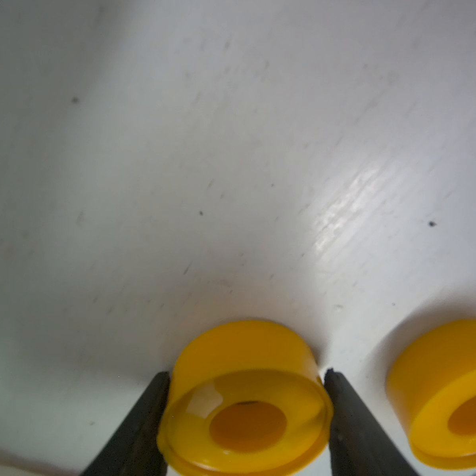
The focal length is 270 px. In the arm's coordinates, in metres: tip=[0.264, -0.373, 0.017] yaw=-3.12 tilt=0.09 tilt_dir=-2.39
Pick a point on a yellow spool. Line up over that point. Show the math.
Yellow spool: at (444, 377)
Spot straight below the gripper: (260, 385)
Gap right in the image: about 0.059 m
Gap up in the image: about 0.011 m
Image right, in the arm's axes = (cos(yaw), sin(yaw)) = (cos(-3.12), sin(-3.12)) = (-1.000, -0.022)
Image up, in the arm's axes = (-sin(yaw), cos(yaw)) = (0.022, -1.000)
Move = gap right * image right + gap up * image up = 0.059 * (-1.000, -0.022) + 0.011 * (0.022, -1.000) = (-0.059, -0.012) m
Target = tip + move = (0.264, -0.373) + (-0.059, -0.012) = (0.205, -0.385) m
Distance to move = sqrt((-0.059)^2 + (-0.012)^2) = 0.060 m
Lined up before moving (within 0.02 m)? 0.060 >= 0.02, so no
